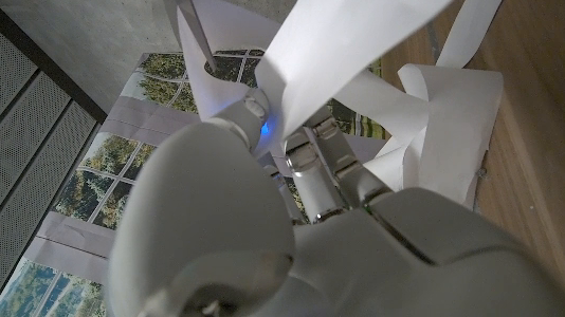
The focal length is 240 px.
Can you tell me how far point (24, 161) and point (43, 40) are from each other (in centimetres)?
53.8

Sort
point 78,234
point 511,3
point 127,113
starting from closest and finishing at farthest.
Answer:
point 511,3 → point 78,234 → point 127,113

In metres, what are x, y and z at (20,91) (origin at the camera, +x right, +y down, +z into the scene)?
(-1.228, -0.290, 1.002)

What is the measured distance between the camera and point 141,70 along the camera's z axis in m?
0.832

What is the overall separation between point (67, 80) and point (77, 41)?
327mm

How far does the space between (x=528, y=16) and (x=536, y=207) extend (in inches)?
7.03

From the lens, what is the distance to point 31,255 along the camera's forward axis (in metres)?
0.456

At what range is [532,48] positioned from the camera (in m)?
0.259

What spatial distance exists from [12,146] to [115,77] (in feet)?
1.773

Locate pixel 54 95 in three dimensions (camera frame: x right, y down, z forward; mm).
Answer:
(-1214, -308, 1153)

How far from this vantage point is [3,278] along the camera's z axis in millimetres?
966

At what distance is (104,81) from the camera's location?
47.64 inches

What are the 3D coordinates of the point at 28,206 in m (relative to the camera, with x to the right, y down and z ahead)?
(-1.269, 0.221, 1.054)

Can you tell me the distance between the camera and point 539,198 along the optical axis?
0.756 ft

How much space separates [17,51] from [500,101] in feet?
5.437

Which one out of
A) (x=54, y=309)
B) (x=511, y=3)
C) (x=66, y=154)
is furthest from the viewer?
(x=66, y=154)

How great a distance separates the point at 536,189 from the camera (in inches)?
9.18

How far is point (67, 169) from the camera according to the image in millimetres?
1239

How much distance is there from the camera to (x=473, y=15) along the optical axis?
352 millimetres

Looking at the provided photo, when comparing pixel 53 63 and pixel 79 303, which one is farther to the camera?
pixel 53 63

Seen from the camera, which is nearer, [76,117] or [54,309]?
[54,309]

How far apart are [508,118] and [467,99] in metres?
0.042

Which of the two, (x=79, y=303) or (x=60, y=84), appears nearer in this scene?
(x=79, y=303)
